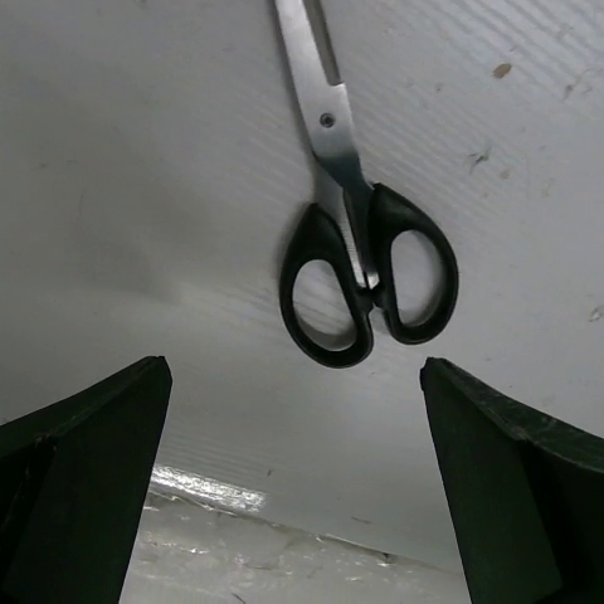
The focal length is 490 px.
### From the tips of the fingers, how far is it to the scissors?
About 49 millimeters

